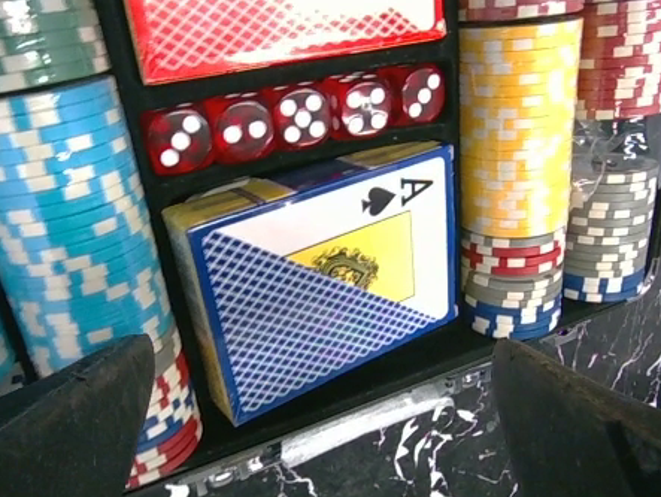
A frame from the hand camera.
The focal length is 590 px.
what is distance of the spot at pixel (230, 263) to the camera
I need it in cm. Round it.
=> 16 cm
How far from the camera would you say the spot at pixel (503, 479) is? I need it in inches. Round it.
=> 12 in
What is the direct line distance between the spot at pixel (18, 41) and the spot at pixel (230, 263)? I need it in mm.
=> 73 mm
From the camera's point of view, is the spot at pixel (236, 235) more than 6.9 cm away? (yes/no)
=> yes
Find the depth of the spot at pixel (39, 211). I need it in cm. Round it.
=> 13 cm
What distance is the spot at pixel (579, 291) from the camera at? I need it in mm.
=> 230 mm
